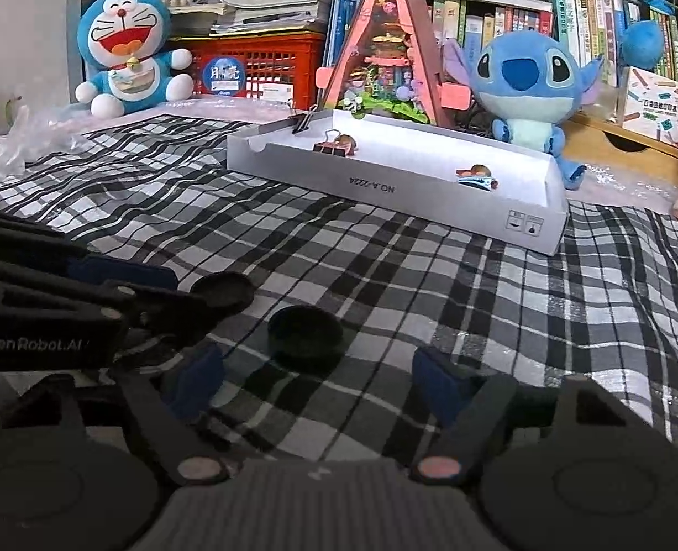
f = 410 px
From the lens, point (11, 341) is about 87 mm away.
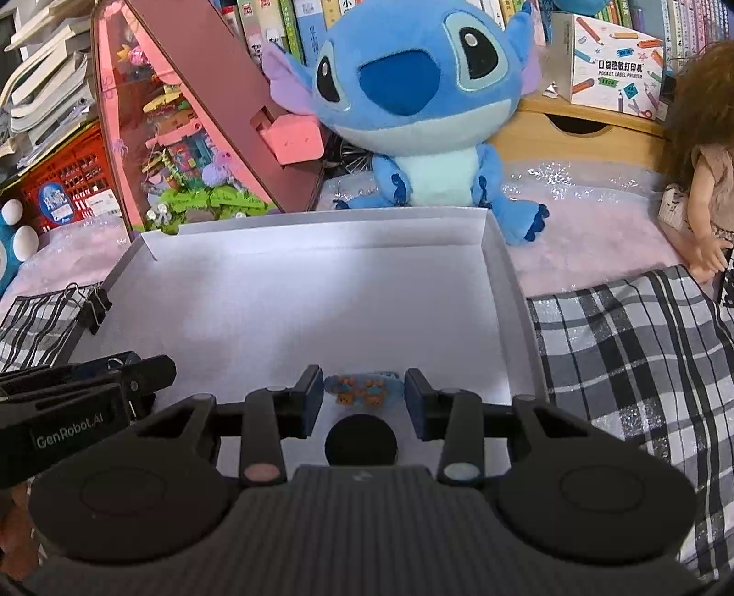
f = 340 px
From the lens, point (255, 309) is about 222 mm away.
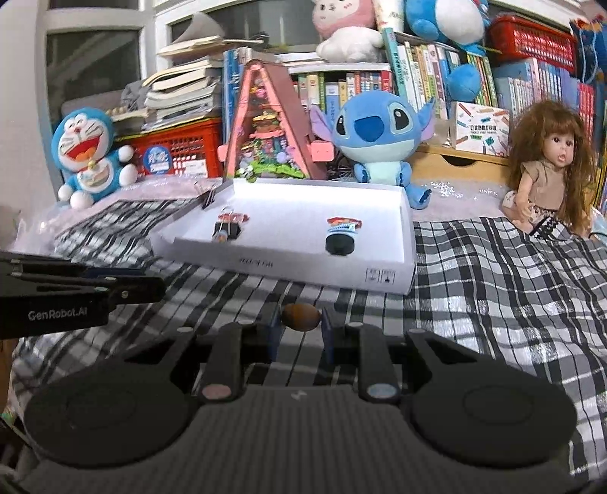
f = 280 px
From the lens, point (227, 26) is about 721 mm away.
